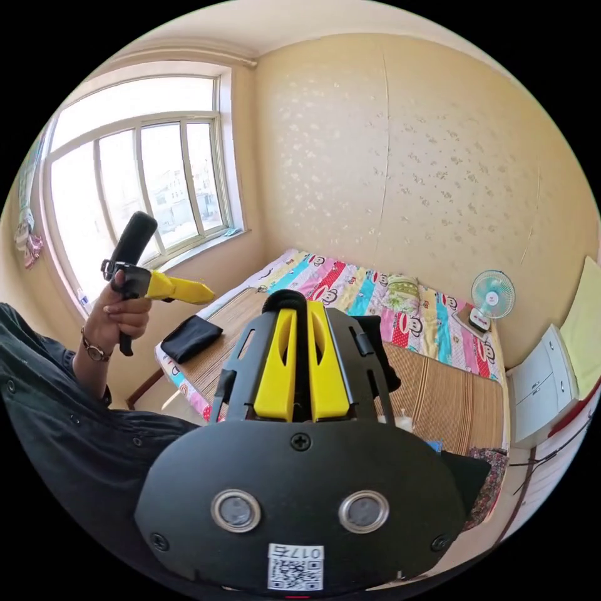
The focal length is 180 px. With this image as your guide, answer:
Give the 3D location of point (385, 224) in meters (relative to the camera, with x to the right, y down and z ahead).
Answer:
(0.900, -0.844, 1.558)

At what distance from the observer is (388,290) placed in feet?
5.268

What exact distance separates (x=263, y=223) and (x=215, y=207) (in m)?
0.734

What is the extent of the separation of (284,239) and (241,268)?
0.727 meters

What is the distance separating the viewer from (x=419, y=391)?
0.839 meters

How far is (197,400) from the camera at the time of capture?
2.782 ft

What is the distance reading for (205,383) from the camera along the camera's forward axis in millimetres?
939

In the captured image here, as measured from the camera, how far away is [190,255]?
1617 mm

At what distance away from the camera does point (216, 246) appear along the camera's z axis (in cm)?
187.2

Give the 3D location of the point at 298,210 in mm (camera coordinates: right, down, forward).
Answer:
(17, -1211, 2009)

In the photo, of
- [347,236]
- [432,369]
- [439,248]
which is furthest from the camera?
[347,236]

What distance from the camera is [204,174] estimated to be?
1.636m

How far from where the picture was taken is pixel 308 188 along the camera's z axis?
5.834 ft

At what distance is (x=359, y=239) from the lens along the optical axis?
1805 mm

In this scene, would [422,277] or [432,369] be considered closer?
[432,369]

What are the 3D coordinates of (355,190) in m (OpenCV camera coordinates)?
(0.596, -1.198, 1.527)

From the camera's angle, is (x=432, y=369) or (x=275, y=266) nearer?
(x=432, y=369)

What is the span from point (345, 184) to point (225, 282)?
1844 millimetres

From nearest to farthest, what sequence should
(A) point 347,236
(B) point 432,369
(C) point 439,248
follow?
(B) point 432,369 < (C) point 439,248 < (A) point 347,236

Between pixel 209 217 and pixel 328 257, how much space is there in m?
1.651

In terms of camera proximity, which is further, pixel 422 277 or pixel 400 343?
pixel 422 277

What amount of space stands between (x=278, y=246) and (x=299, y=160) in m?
1.221

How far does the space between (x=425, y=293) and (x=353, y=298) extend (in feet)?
2.728
